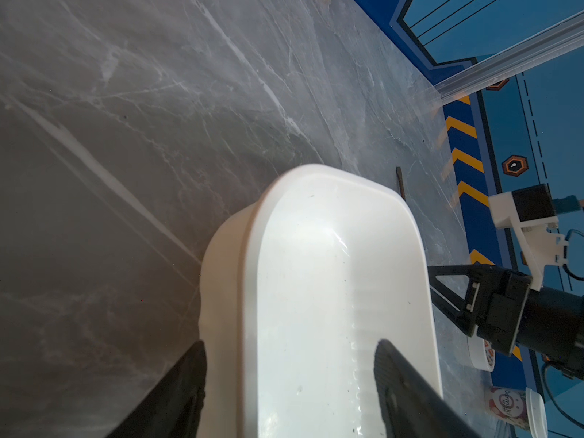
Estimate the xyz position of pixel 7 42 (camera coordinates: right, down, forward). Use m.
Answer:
(-0.114, -0.066, 0.098)

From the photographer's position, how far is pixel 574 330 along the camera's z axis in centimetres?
19.8

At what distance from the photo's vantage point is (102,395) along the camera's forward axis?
10.4 cm

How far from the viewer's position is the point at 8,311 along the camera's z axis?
0.294 ft

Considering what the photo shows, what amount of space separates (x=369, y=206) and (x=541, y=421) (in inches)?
21.46

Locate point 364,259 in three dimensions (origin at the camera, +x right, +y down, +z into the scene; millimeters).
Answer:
(64, 34, 218)

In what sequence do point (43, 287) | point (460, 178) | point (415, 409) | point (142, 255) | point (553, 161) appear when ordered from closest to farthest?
point (415, 409), point (43, 287), point (142, 255), point (553, 161), point (460, 178)

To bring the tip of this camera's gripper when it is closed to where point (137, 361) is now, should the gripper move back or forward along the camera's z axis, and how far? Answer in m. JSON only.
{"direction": "forward", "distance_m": 0.018}

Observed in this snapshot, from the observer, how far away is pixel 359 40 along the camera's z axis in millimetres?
324

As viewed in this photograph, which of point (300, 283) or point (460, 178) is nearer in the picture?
point (300, 283)

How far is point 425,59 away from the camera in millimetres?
531

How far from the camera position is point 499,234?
0.581 m

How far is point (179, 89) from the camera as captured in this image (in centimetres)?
14.4

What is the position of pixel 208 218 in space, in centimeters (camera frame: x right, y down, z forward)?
(-4.9, 0.0, 14.6)

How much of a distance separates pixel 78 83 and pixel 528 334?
361mm

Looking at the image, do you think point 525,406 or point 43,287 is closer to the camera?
point 43,287

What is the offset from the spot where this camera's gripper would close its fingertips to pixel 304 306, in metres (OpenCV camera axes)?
(0.010, 0.012, 0.090)

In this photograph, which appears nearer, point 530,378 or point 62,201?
point 62,201

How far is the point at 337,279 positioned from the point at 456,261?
0.398m

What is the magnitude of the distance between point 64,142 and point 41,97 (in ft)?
0.060

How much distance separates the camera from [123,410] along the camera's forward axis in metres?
0.108

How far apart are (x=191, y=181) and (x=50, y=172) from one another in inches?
2.28

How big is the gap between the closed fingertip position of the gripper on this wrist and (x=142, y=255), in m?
0.084

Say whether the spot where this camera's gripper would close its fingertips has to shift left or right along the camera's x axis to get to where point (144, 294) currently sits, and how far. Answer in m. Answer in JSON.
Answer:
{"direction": "left", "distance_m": 0.070}

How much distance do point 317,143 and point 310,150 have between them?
0.013 metres

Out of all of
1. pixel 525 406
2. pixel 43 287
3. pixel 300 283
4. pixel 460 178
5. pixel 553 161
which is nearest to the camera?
pixel 43 287

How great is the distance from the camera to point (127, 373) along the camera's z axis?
4.34 inches
